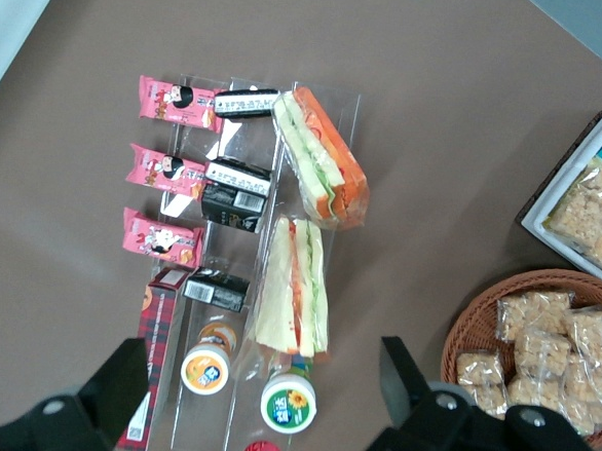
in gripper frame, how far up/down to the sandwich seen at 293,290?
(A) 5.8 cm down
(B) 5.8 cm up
(A) 5.8 cm down
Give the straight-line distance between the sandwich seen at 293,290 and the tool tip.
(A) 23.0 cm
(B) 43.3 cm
(A) 23.0 cm
